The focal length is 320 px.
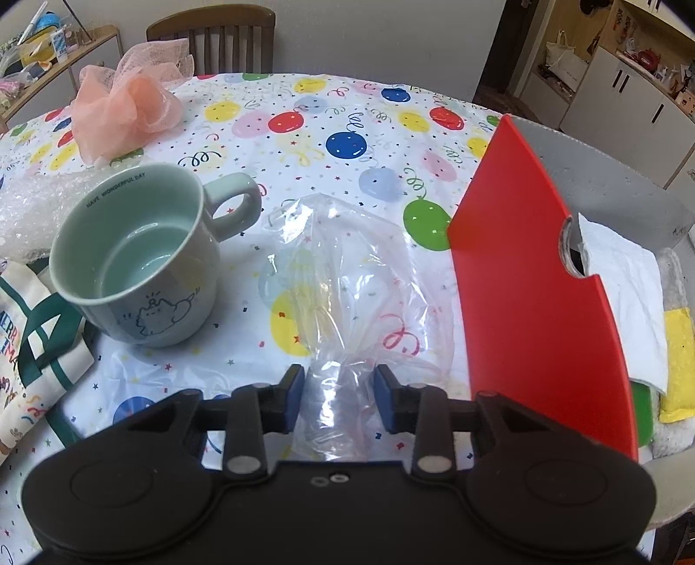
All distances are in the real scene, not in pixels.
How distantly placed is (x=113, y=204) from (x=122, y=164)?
0.158m

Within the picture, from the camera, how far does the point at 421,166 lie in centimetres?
27.4

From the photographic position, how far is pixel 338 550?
0.120ft

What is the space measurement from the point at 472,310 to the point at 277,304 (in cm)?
11.8

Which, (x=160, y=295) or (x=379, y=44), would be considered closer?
(x=160, y=295)

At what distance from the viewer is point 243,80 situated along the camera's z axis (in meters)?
0.343

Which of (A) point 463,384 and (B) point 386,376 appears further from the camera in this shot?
(A) point 463,384

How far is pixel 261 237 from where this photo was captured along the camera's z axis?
0.215 metres

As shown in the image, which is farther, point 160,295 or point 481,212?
point 481,212

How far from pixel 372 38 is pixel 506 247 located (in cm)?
102.4

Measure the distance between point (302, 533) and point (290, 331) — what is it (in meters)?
0.145

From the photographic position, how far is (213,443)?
0.142m

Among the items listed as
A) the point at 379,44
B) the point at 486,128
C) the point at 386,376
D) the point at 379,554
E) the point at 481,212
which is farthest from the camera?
the point at 379,44

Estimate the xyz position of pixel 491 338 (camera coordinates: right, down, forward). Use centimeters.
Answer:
(8.1, 2.2, 16.0)

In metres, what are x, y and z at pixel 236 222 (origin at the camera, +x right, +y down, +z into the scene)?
(-0.057, -0.040, 0.167)

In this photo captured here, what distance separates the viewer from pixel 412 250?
22.2 cm

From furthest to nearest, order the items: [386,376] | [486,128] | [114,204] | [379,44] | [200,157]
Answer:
1. [379,44]
2. [486,128]
3. [200,157]
4. [114,204]
5. [386,376]

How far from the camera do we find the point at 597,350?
0.274 feet

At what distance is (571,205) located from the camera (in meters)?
0.194

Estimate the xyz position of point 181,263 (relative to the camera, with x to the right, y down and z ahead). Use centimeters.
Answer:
(-6.5, -1.3, 12.0)

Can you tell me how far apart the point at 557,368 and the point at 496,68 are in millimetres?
3034

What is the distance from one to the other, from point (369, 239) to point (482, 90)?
2.841m

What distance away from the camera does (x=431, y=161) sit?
279 mm
